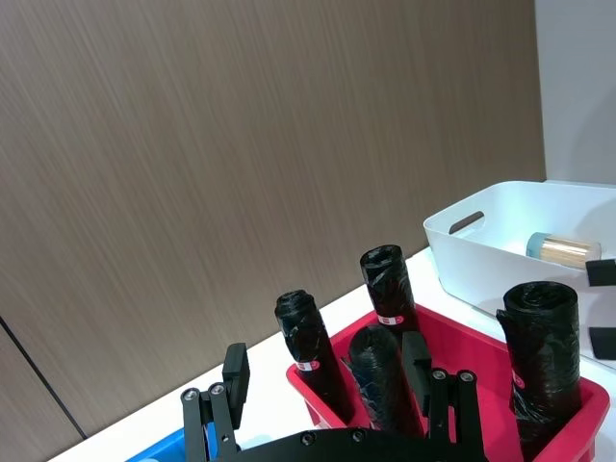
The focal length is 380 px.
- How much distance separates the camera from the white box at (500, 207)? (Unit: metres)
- 0.614 metres.
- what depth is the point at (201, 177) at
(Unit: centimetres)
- 51.4 centimetres.
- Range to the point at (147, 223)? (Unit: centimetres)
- 49.4 centimetres.
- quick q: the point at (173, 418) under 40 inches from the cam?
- Yes.
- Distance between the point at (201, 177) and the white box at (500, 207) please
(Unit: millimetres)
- 470 millimetres.
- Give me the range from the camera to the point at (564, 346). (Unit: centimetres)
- 25.4 centimetres.
